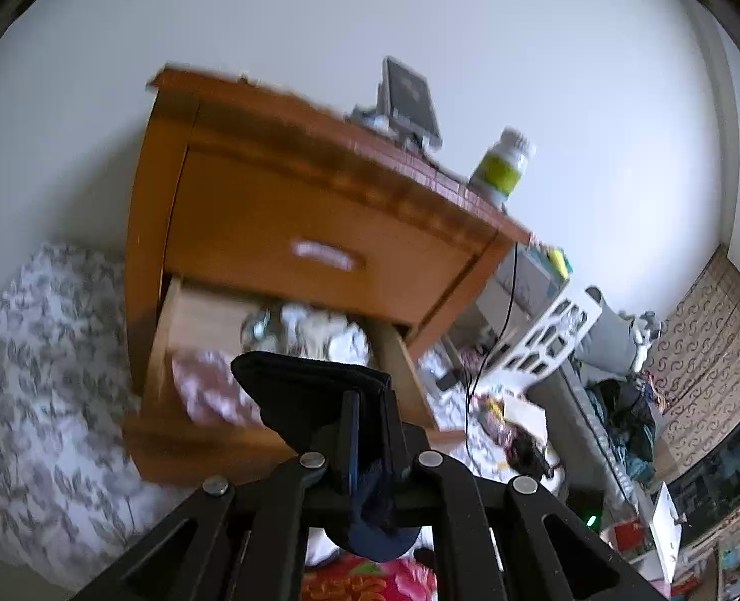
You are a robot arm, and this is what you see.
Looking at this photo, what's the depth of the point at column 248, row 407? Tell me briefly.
Measured from the camera, the point at column 248, row 407 is 282 mm away.
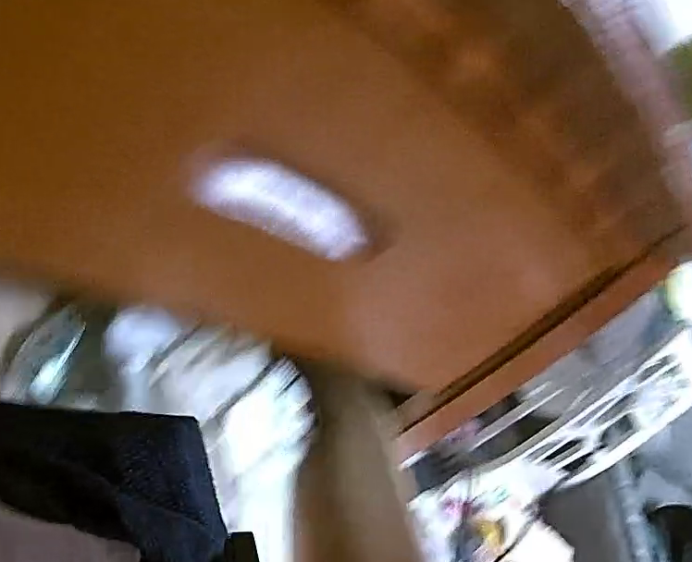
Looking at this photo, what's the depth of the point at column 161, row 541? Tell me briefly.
Measured from the camera, the point at column 161, row 541 is 97 mm away.
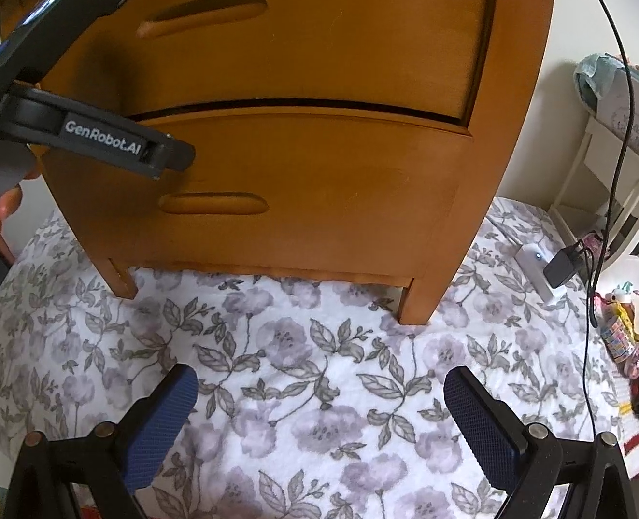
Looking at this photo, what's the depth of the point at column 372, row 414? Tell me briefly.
Measured from the camera, the point at column 372, row 414 is 295 mm away.
